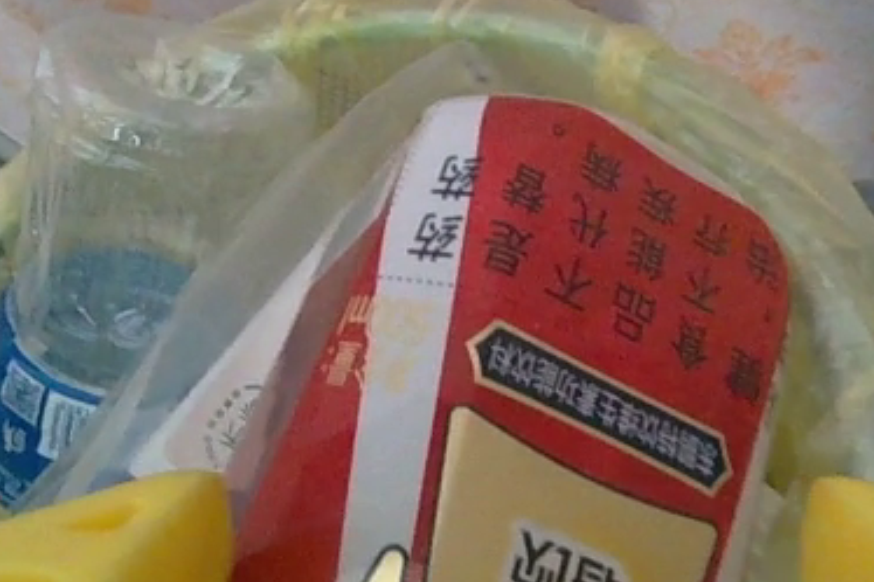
What lateral offset separates the bottle at 162,122 from the gripper's fingertips? Tell me briefly. 2.9 inches left.
Camera distance of the bottle at 162,122? Tell me briefly. Estimated at 7.5 inches.
